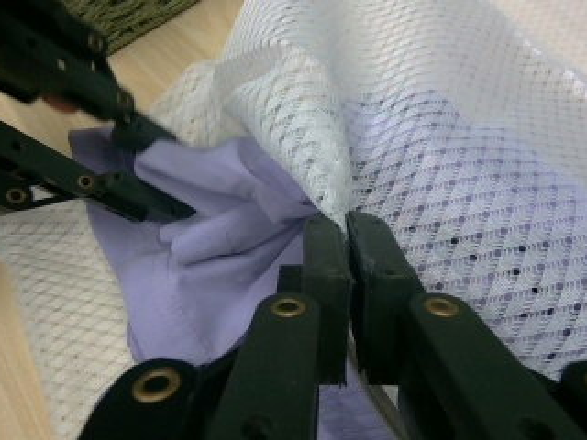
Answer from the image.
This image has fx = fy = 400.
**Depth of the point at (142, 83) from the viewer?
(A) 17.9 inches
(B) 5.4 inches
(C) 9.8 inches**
(C)

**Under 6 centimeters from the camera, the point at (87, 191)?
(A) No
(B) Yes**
(A)

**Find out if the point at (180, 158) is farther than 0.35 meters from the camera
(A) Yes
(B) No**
(B)

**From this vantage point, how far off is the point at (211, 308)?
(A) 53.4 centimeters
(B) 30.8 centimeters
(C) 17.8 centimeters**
(C)

